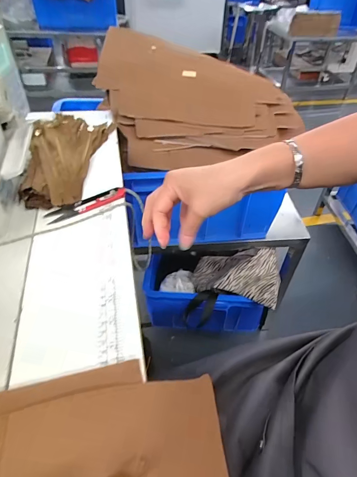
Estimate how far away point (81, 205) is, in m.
0.421
